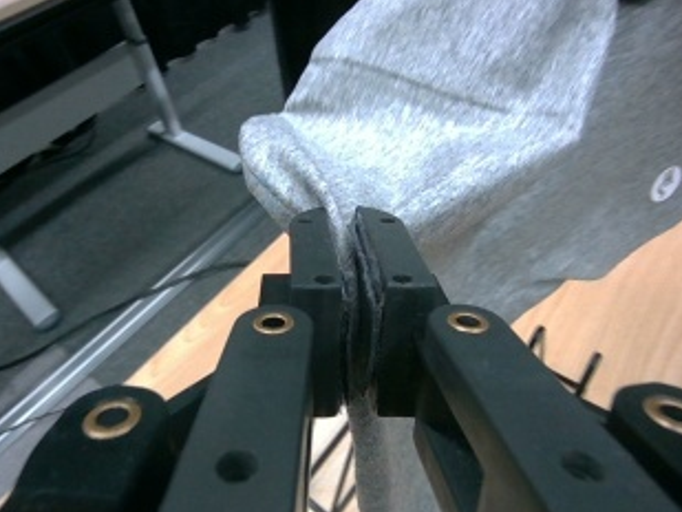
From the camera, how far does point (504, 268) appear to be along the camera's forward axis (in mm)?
178

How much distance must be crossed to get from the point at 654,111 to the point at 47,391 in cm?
131.4

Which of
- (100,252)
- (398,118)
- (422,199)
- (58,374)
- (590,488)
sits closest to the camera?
(590,488)

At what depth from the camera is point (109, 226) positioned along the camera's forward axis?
1503 millimetres

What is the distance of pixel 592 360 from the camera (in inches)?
15.40

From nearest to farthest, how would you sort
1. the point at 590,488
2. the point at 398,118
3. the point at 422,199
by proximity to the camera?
the point at 590,488, the point at 422,199, the point at 398,118

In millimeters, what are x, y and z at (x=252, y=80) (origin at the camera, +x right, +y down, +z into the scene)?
(-381, -754, 2035)

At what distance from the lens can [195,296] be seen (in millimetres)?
1286

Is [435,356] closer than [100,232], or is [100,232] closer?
[435,356]

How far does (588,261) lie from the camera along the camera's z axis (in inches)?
7.69

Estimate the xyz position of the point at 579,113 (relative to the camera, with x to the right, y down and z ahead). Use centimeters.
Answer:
(7.2, -4.3, 14.9)

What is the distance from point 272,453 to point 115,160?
1.926m

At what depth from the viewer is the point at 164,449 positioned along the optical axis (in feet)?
0.195

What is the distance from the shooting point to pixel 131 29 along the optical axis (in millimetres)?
1468

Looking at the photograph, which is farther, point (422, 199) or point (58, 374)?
point (58, 374)

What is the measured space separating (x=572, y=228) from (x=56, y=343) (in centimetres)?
135.1

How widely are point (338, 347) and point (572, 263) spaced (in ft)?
0.462

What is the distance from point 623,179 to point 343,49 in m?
0.116

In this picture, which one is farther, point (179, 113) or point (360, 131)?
point (179, 113)

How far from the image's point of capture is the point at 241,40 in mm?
2311

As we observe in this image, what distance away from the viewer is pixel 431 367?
78 millimetres

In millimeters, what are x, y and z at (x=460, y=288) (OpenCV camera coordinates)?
(41, 11, 171)

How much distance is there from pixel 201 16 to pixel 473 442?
97.42 inches
